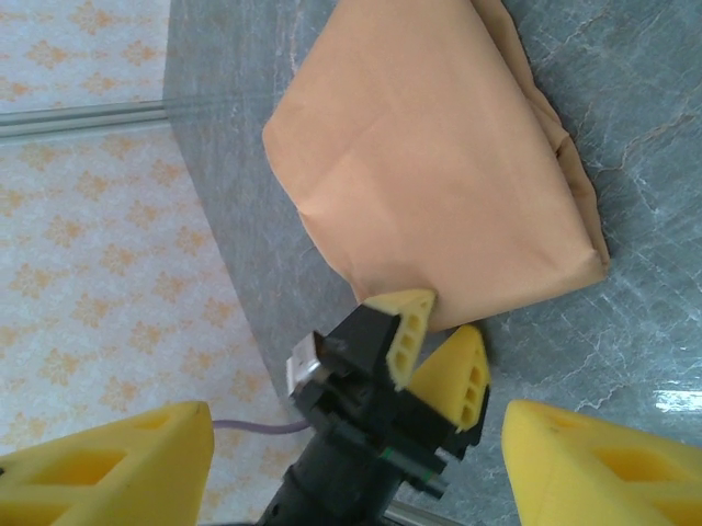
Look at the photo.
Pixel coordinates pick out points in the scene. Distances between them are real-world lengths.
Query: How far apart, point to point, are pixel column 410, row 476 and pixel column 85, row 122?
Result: Best guess: 81.0 centimetres.
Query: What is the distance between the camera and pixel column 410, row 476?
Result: 22.8 centimetres from the camera.
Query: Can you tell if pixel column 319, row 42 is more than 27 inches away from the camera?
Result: no
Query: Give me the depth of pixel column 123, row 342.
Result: The camera is 69.5 centimetres from pixel column 123, row 342.
